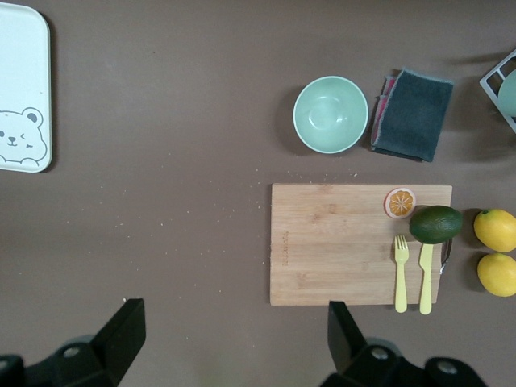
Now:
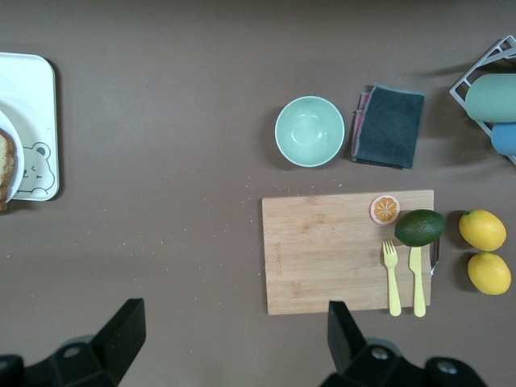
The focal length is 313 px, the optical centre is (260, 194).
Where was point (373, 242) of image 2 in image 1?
[385, 236]
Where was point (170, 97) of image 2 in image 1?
[179, 67]
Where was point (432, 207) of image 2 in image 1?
[449, 204]
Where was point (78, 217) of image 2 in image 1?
[72, 192]
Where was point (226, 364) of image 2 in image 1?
[222, 352]
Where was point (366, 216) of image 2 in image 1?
[380, 209]
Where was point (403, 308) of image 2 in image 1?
[409, 305]
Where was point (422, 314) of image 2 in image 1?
[428, 312]
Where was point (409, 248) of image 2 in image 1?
[421, 245]
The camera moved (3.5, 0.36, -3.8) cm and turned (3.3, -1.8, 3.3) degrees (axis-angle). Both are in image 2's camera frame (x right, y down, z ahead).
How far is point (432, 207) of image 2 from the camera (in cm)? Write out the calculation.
Same point in image 1: (449, 204)
Lens distortion: small
Without the rotation = (449, 204) rotated by (-3.3, 1.8, -3.3) degrees = (464, 211)
Disparity in x = 464 − 432 = 32 px
Pixels from centre = 464 − 260 = 204 px
Depth = (focal length × move right − pixels from centre × move ahead) / disparity = (313 × 3.5 − 204 × (-3.8)) / 32 = (1095.5 − (-775.2)) / 32 = 1870.7 / 32 = 58.5 cm
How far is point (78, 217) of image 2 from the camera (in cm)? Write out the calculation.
Same point in image 1: (72, 192)
Lens distortion: small
Without the rotation = (72, 192) rotated by (-3.3, 1.8, -3.3) degrees = (85, 220)
Disparity in x = 85 − 78 = 7 px, too small to triangulate
Depth by eye ≈ 61.0 cm
